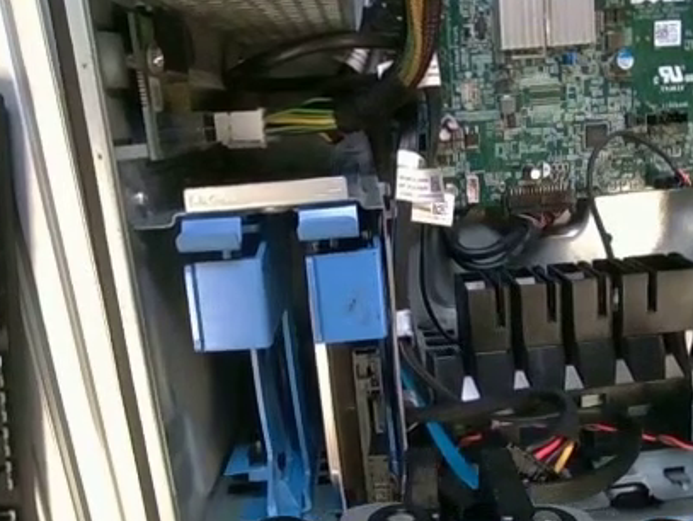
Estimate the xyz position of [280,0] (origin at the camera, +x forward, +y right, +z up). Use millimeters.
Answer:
(197, -19, 75)

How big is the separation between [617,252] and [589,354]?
101mm

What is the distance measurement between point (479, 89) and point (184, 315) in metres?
0.18

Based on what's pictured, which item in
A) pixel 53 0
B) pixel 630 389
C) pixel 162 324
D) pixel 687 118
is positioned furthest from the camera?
pixel 687 118

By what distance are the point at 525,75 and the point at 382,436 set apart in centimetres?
19.0

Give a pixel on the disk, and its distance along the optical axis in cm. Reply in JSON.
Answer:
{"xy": [358, 409], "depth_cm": 20.8}

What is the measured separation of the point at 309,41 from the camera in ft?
0.76

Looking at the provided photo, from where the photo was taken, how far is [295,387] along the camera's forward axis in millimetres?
243

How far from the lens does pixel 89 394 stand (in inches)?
14.94

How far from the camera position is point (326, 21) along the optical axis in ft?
0.77

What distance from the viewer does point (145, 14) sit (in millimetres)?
198

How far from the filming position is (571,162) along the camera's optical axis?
1.051 feet

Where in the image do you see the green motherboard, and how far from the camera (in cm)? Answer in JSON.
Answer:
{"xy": [630, 55], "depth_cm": 30.1}

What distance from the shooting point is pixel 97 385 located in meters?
0.38

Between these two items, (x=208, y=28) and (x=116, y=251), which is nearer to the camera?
(x=116, y=251)

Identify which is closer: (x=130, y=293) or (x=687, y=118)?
(x=130, y=293)

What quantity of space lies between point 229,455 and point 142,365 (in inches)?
3.29

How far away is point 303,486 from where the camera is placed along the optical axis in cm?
24.2

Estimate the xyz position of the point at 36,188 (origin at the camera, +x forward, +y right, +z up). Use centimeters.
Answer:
(35.2, -15.5, 3.6)
